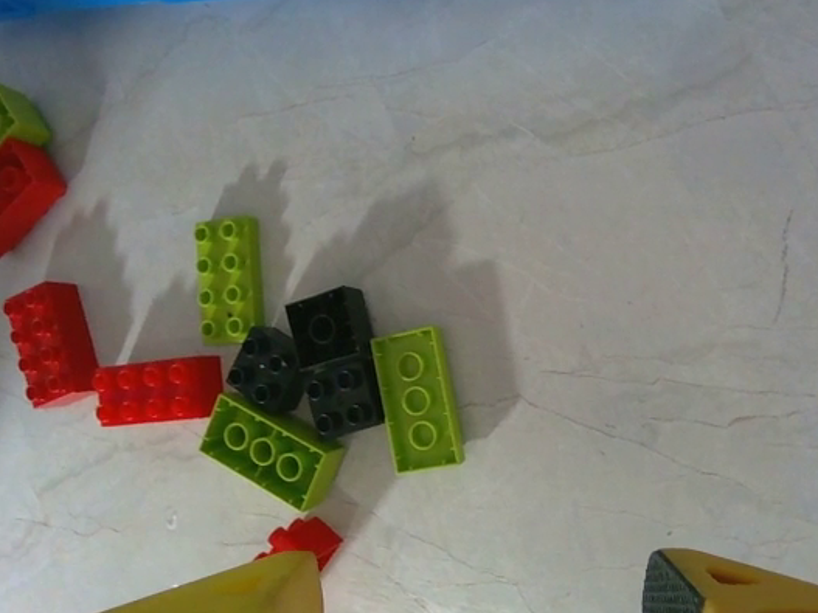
The vertical direction in the picture that takes the long lime green brick at column 269, row 449 to the red studded plastic brick at column 51, row 337 is up.
The side of the image the red lego at column 24, row 182 must move toward to reach the lime green lego at column 227, row 242 is the right.
With the camera unmoved, the horizontal direction the red studded plastic brick at column 51, row 337 must move in to be centred is right.
Looking at the image, the long lime green brick at column 269, row 449 is positioned relative to the red lego at column 24, row 182 in this vertical direction: down.
